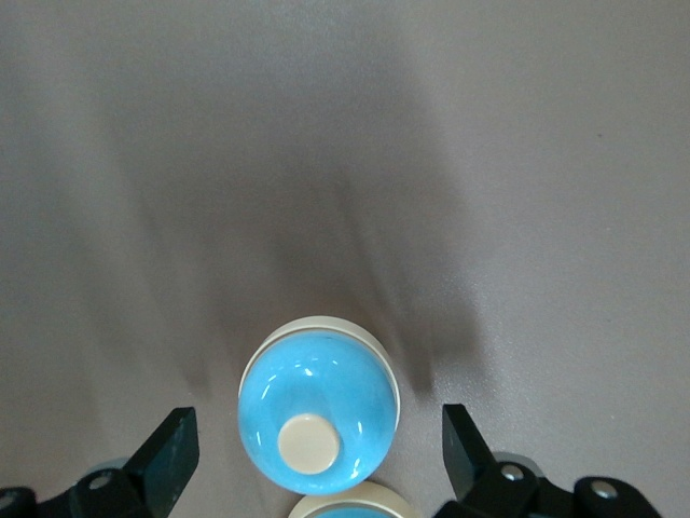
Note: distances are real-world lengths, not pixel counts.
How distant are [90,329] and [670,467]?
0.246m

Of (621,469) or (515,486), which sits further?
(621,469)

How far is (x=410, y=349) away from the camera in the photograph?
170mm

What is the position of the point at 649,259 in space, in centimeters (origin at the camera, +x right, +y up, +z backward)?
(11.9, 0.0, -16.3)

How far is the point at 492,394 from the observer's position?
0.169m

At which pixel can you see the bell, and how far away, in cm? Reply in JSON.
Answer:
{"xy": [318, 410], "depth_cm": 13.4}

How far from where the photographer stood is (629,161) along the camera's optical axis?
161 mm

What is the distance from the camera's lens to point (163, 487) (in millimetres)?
120

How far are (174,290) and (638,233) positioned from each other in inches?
7.42

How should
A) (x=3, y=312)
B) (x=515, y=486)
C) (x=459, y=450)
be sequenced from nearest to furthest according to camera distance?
(x=515, y=486)
(x=459, y=450)
(x=3, y=312)

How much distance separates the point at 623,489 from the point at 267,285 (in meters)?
0.130

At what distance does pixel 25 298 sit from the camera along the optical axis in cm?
17.7

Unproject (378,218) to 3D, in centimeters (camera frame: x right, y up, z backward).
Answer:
(1.3, 1.7, -16.7)

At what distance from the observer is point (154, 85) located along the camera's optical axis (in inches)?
6.63

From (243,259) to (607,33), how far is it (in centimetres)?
16.7

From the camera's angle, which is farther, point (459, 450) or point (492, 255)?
point (492, 255)

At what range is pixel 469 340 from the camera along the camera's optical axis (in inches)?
6.64

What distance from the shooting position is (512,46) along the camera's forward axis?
160 millimetres
